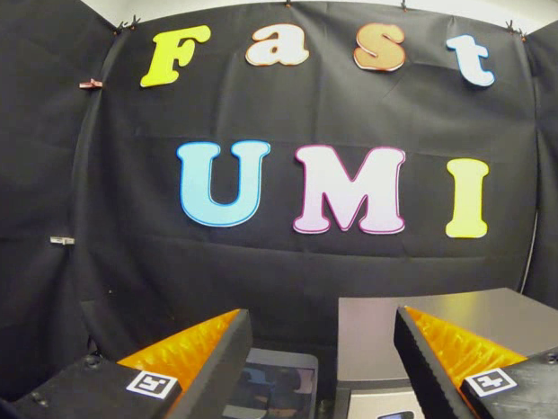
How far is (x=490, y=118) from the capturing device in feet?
2.670

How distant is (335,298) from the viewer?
892 mm

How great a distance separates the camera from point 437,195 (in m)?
0.853

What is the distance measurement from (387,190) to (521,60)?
3.057 ft

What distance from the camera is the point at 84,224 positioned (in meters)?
0.997

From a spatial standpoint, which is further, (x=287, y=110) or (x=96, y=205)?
(x=96, y=205)

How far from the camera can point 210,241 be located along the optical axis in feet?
3.086

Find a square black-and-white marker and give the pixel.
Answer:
[152,383]

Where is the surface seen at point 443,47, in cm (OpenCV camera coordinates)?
(60.3, -71.8, 83.2)

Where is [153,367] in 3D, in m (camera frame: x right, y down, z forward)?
(-0.050, 0.068, 0.088)

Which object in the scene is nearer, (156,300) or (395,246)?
(395,246)

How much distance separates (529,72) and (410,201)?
86.9 cm

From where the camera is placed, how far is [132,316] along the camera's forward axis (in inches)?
38.82

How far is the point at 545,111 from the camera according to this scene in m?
0.704

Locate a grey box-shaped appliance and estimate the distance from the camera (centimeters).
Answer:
(371, 391), 24.9 centimeters

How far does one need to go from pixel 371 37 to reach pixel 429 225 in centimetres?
81.7

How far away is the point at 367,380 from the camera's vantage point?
0.248m

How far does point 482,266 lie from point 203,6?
169.0 centimetres

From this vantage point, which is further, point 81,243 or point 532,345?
point 81,243
